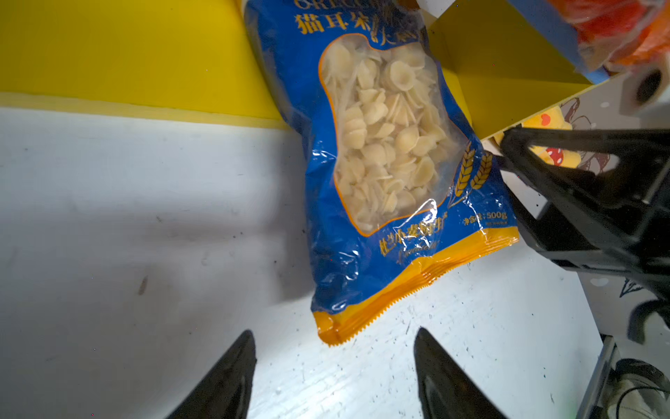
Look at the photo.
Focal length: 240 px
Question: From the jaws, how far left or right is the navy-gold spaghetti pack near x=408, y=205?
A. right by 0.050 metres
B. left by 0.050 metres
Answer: A.

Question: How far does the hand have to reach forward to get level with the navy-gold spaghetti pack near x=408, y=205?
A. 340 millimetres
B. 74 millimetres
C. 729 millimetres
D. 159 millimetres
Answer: B.

